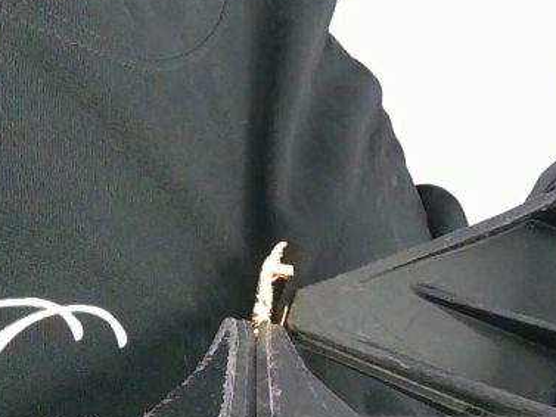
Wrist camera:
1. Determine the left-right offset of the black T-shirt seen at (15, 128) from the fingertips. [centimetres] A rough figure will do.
5 cm to the left to line up with the black T-shirt seen at (15, 128).
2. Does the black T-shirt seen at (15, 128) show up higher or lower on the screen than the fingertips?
The black T-shirt seen at (15, 128) is higher in the shot.
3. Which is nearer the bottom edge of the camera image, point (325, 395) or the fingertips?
Point (325, 395) is closer to the bottom edge than the fingertips.
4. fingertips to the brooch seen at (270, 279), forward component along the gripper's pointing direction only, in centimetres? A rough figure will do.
Roughly 3 cm.
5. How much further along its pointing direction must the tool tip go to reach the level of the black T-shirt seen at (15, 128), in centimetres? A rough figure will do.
Something like 2 cm.
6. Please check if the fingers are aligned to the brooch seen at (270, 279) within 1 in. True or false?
true
